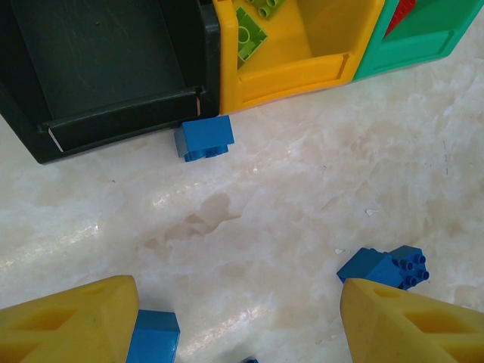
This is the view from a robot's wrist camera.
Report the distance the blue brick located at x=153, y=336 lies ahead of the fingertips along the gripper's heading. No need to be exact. 6 cm
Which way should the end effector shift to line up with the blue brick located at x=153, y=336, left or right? Left
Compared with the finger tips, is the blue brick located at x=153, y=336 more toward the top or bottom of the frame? Bottom
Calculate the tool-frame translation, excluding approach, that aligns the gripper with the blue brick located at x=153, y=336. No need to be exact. 6 cm to the left; 11 cm down
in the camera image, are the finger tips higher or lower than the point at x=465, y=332 Higher
